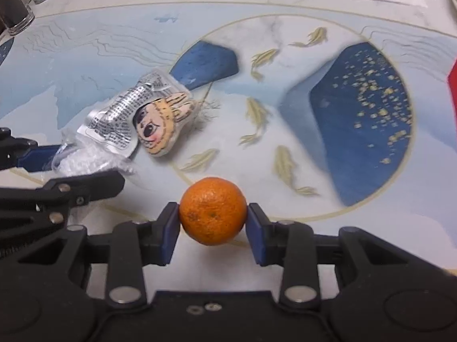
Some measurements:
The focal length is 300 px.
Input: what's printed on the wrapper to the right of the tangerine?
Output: the wrapper is actually up and to the left of the tangerine, and it has a cartoon face on it.
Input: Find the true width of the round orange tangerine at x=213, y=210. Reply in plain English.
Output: Around 1.3 inches across.
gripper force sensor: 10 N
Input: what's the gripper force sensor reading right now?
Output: 10 N
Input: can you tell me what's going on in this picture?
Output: a gripper has a tangerine between its fingertips, over a surface decorated with little fish and big rounded shapes. a shiny wrapper with a cartoon face is nearby, and part of another gripper-like thing pokes in from the left.
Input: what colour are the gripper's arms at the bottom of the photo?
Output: they're mostly black.
